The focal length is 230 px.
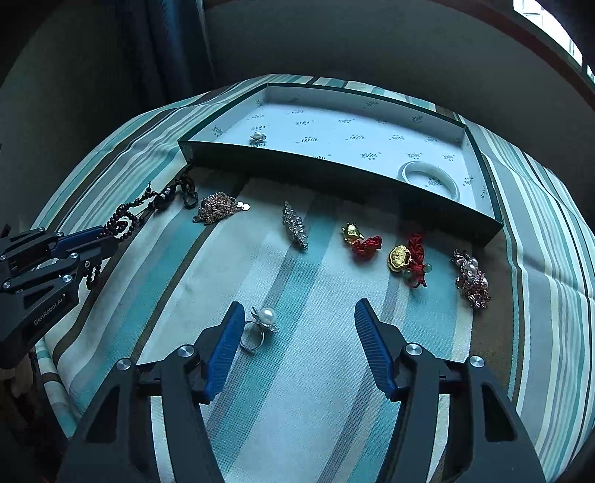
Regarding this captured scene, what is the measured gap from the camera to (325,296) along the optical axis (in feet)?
0.476

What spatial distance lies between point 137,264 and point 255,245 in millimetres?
112

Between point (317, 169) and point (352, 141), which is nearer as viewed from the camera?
point (317, 169)

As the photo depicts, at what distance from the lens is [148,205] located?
207 millimetres

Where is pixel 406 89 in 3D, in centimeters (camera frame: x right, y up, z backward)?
(36.3, 51.4, -57.4)

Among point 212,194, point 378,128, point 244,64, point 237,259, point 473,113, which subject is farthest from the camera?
point 244,64

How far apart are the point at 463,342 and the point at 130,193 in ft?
1.203

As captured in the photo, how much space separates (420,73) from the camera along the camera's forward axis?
19.77 inches

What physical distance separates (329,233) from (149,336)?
0.519ft

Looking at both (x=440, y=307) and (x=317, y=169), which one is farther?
(x=317, y=169)

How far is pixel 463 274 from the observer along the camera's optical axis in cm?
13.6

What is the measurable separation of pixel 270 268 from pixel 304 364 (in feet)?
0.230

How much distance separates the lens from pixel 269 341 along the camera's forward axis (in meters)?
0.129

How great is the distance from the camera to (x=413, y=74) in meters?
0.519

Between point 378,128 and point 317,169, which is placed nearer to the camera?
point 317,169

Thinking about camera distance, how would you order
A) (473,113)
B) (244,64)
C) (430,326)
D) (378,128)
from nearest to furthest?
(430,326), (378,128), (473,113), (244,64)

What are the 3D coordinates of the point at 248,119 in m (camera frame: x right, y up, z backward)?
(-0.072, 0.181, -0.298)

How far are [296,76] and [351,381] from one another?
2.163 feet

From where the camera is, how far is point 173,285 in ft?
0.501

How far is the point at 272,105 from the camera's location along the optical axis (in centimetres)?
32.8

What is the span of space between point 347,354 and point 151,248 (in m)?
0.181

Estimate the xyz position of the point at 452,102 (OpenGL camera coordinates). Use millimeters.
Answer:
(516, 471, -522)

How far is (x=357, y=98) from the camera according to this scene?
28.8 cm
